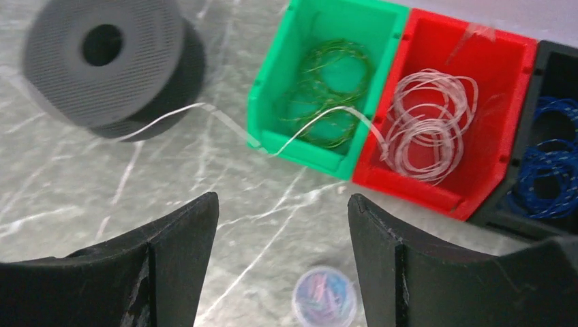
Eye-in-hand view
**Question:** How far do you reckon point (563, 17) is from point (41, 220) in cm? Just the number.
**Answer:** 67.2

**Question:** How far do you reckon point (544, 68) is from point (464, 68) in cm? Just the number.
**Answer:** 7.3

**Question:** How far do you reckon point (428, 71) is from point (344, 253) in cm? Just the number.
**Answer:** 23.4

